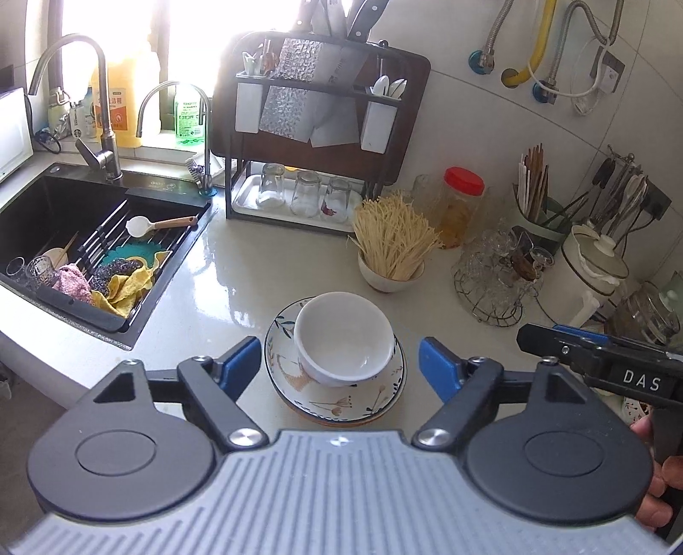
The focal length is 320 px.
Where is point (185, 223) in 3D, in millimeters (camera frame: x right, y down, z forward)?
(-316, -91, 593)

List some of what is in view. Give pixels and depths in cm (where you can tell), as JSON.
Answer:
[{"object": "black metal rack", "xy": [316, 128], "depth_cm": 52.4}, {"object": "black sink", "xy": [64, 222]}, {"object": "plain white bowl", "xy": [344, 337], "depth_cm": 41.1}, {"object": "red-lidded jar", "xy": [461, 205], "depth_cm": 64.0}]

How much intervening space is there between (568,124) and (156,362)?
93.3cm

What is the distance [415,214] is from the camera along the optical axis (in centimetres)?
57.4

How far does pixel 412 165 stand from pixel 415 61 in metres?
0.24

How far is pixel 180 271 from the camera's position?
505 mm

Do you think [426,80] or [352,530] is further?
[426,80]

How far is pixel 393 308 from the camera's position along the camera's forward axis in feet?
1.79

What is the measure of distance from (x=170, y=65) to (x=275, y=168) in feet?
1.59

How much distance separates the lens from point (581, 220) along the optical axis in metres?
0.66

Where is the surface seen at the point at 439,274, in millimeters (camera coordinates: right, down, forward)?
(202, 13, 638)

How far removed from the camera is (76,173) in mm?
652

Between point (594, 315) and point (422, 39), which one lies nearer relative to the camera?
point (422, 39)

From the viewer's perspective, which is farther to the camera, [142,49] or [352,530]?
[142,49]

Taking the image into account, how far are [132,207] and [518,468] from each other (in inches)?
32.65

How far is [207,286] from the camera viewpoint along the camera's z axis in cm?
49.5

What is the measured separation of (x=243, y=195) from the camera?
667 mm

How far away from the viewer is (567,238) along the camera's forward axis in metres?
0.58
